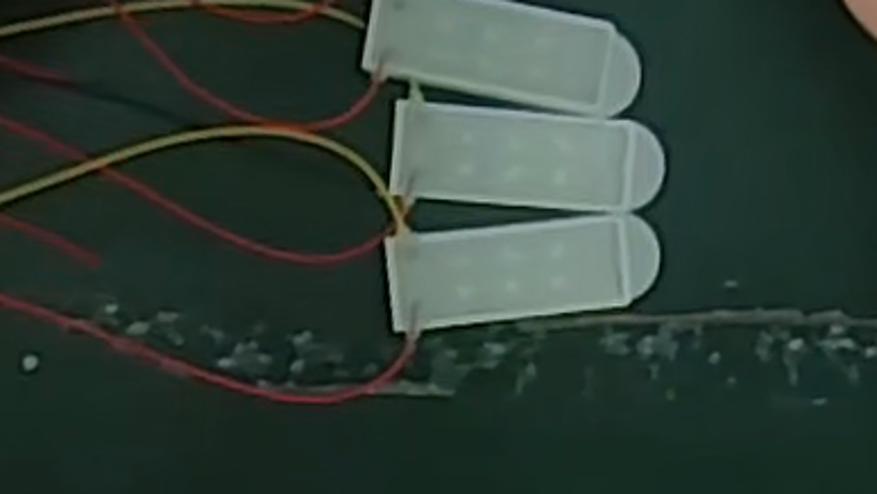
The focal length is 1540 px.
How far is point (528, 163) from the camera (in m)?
0.32
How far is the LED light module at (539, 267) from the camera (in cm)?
32.5
